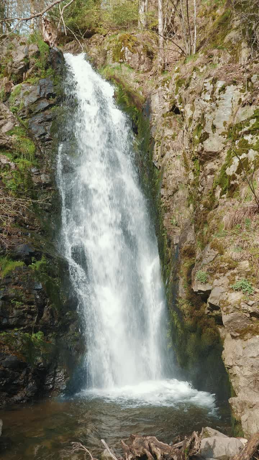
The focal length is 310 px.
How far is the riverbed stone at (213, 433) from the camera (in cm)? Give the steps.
Edge pixels: (201, 436), (227, 435)
Real size ≈ 39.9 cm
Apparent size = √((227 - 201)² + (436 - 435)²) = 26 px
Depth = focal length · real size / apparent size = 310 · 39.9 / 26 = 475.7 cm
